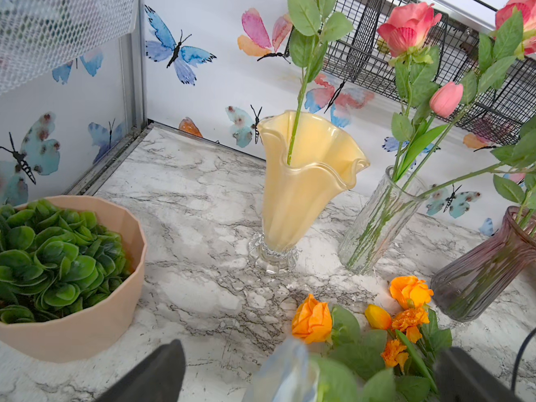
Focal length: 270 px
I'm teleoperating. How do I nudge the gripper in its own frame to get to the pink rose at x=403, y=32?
right 130 mm, then up 117 mm, then forward 369 mm
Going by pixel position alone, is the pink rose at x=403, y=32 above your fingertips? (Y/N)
Y
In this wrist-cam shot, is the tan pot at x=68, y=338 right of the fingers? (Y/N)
N
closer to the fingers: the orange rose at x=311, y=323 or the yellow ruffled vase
the yellow ruffled vase
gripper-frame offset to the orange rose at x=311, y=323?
right 4 mm, then down 212 mm, then forward 197 mm
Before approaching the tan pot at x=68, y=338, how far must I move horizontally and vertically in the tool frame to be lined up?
left 215 mm, then down 122 mm
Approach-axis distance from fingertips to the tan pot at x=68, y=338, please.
~104 mm
